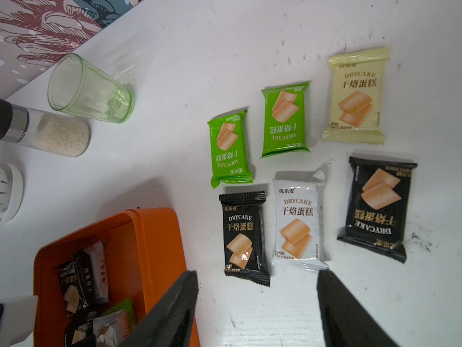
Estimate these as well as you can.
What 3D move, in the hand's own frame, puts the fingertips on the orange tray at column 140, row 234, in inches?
4.7 inches to the left, 2.5 inches down and 3.7 inches forward
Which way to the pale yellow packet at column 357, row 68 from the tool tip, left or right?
right
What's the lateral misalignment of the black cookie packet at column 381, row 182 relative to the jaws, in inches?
4.3 inches to the right
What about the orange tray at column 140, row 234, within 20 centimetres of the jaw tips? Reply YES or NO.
YES
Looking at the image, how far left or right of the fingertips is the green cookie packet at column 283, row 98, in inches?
1.2 inches to the right
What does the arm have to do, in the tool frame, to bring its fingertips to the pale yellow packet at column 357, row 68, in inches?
3.9 inches to the right, 3.1 inches up and 6.0 inches forward
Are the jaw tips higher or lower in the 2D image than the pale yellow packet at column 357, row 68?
lower
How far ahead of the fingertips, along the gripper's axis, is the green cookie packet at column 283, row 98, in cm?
~16.4 centimetres
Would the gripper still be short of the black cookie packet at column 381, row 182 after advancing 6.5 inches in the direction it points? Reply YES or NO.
NO
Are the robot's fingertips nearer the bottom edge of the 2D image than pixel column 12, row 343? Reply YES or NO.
NO
